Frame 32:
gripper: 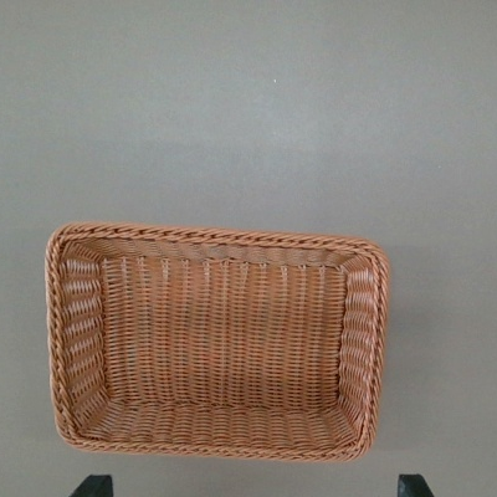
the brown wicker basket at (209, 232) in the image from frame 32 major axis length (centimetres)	33.8
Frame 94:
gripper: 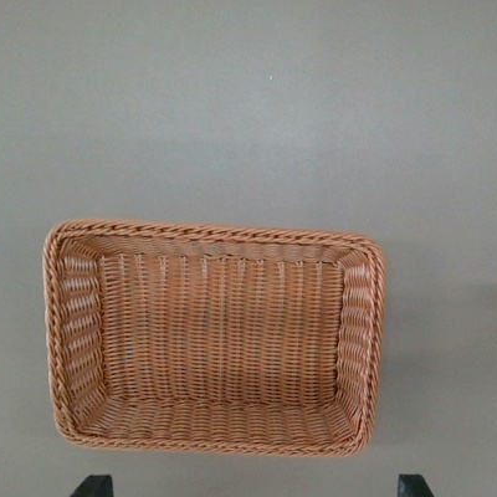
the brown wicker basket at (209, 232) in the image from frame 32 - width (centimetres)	23.6
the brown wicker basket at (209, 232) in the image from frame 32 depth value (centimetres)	46.6
